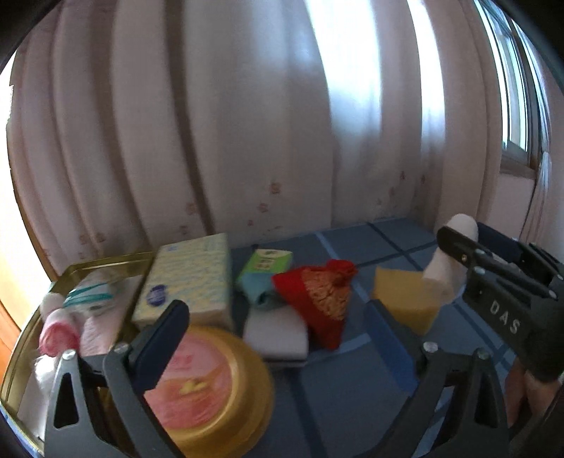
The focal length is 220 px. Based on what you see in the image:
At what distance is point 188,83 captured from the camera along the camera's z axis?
0.660 ft

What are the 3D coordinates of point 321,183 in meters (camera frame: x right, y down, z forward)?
(0.070, -0.088, 0.314)

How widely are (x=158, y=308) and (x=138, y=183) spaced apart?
183mm

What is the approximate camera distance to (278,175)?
0.30 meters

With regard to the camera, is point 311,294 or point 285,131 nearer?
point 311,294

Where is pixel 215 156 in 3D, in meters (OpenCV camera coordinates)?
(-0.080, -0.112, 0.262)

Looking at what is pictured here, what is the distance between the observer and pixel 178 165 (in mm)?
252

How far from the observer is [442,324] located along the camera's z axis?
167mm

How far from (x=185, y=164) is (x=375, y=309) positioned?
0.27 meters

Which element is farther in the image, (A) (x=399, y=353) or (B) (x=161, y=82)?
(B) (x=161, y=82)

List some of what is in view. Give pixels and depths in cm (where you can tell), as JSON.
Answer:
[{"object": "red pouch", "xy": [320, 299], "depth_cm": 17.0}, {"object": "white sponge", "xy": [274, 335], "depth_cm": 16.6}, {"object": "green packet", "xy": [267, 260], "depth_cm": 25.6}, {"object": "round gold tin", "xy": [211, 391], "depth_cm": 10.2}, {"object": "tissue box", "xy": [187, 282], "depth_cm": 18.9}, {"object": "pink rolled towel", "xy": [58, 335]}]

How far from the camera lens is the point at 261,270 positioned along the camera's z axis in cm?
24.3

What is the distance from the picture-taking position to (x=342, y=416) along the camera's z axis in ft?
0.38

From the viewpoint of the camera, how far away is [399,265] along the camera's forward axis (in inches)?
10.38

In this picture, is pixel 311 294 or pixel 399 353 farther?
pixel 311 294

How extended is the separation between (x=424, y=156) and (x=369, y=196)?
0.493 feet

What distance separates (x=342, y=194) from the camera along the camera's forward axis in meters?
0.34

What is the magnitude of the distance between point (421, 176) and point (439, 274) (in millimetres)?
323
